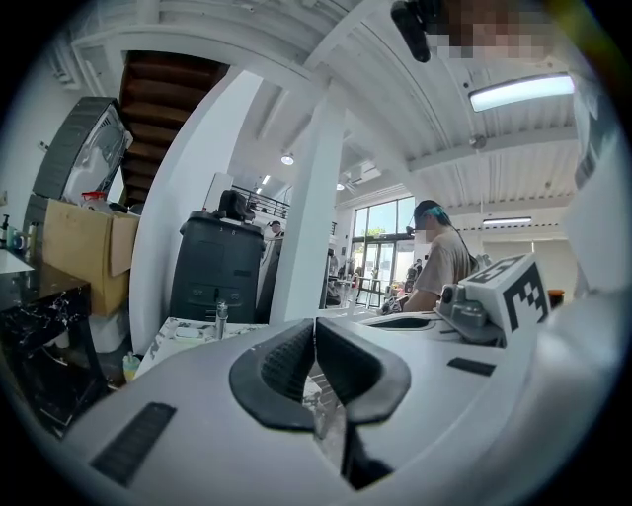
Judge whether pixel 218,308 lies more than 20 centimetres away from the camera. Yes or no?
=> Yes.
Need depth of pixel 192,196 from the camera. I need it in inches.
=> Roughly 43 inches.
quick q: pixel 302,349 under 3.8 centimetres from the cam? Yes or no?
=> No.
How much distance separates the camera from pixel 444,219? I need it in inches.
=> Roughly 27 inches.
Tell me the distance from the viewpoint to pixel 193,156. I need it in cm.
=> Roughly 78 centimetres.
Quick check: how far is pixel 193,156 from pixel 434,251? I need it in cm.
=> Roughly 158 centimetres.
